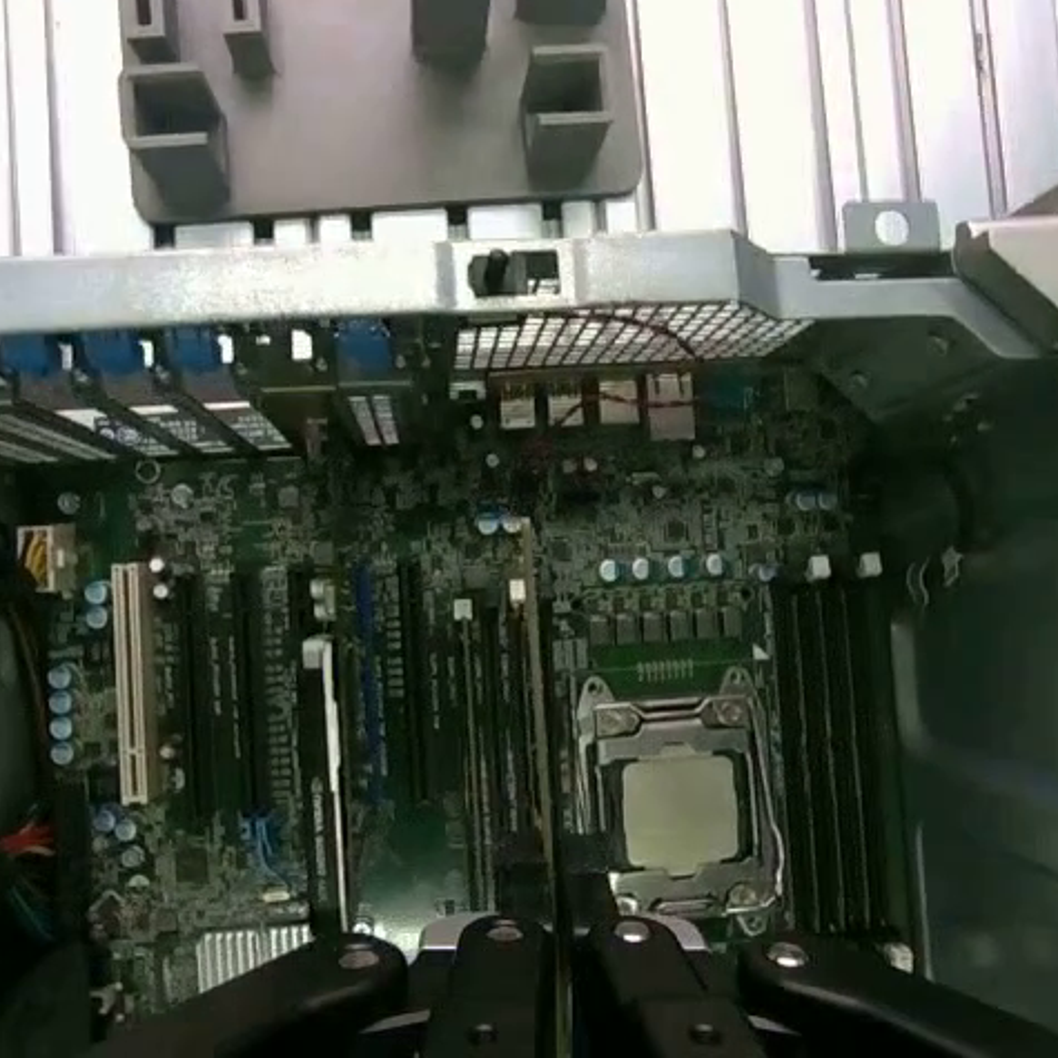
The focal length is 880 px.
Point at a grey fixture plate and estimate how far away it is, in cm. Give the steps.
Pixel: (357, 128)
Edges: (121, 107), (633, 97)
Size in the image = √((633 - 121)² + (107 - 97)²) = 512 px
Physical size ≈ 20.2 cm
Depth = focal length × physical size / size in the image = 880 × 20.2 / 512 = 34.7 cm
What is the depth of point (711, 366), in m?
0.318
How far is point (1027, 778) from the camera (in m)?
0.273
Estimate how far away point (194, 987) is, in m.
0.320
